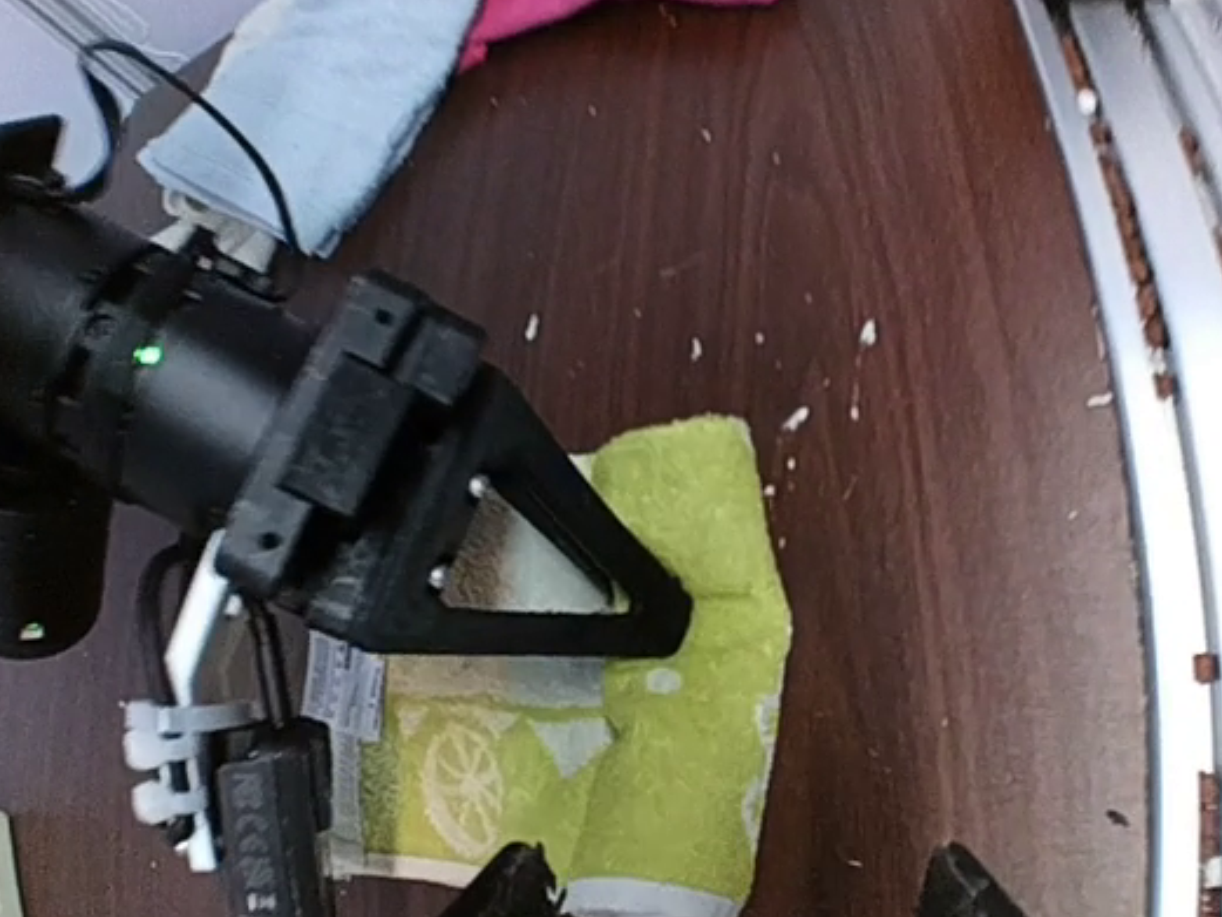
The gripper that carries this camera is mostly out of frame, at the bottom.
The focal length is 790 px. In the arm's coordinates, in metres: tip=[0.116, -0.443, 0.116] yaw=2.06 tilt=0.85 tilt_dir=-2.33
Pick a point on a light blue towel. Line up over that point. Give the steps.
Light blue towel: at (331, 90)
Spot straight below the gripper: (869, 829)
Offset right in the picture ≈ -0.230 m
Offset up in the picture ≈ 0.309 m
Picture right, in the arm's axes = (cos(yaw), sin(yaw)) = (cos(2.06), sin(2.06)) = (-0.470, 0.883)
Picture up, in the arm's axes = (-sin(yaw), cos(yaw)) = (-0.883, -0.470)
Move = offset right × picture right + offset up × picture up = -0.230 × (-0.470, 0.883) + 0.309 × (-0.883, -0.470) = (-0.165, -0.348) m
Target = tip + move = (0.116, -0.443) + (-0.165, -0.348) = (-0.049, -0.791) m
Length of the move = √((-0.165)² + (-0.348)²) = 0.385 m
Lined up before the move (within 0.02 m)? 0.385 ≥ 0.02, so no
